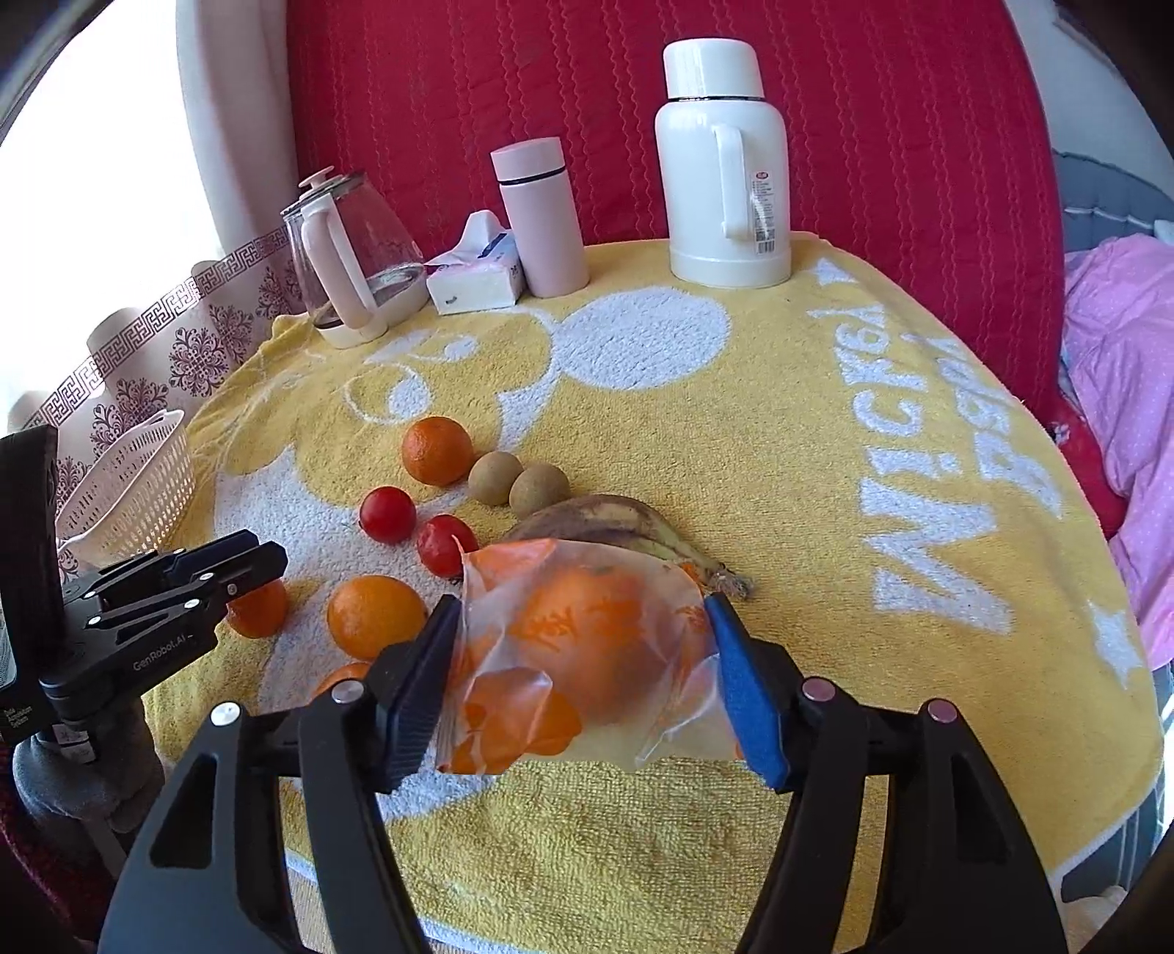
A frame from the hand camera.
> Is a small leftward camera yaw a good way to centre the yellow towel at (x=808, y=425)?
no
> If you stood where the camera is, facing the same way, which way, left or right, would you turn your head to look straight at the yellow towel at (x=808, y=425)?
right
